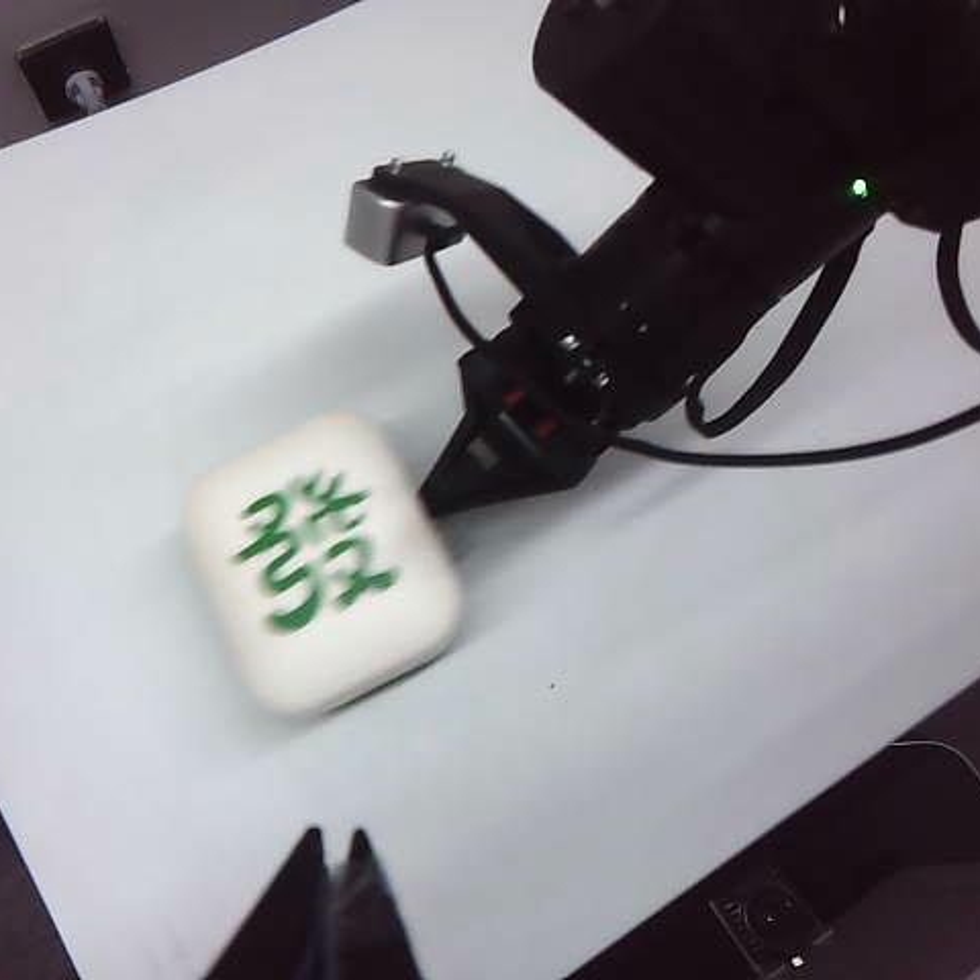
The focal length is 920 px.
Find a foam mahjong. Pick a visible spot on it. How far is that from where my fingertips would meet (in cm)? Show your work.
Where the fingertips would meet: pixel (330, 864), depth ~ 9.5 cm
Foam mahjong: pixel (325, 558), depth ~ 33.6 cm
Ahead = object depth - fingertip depth = 33.6 - 9.5 = 24.1 cm
Right of the fingertips ~ -2.6 cm
Down from the fingertips ~ -1.4 cm
Distance = sqrt(ahead**2 + right**2 + down**2) = sqrt(24.1**2 + (-2.6)**2 + (-1.4)**2) = 24.3 cm
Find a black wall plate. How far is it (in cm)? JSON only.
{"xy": [74, 68], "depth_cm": 84.2}
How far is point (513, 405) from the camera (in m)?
0.312
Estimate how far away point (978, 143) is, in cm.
21.9
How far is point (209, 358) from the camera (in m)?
0.426
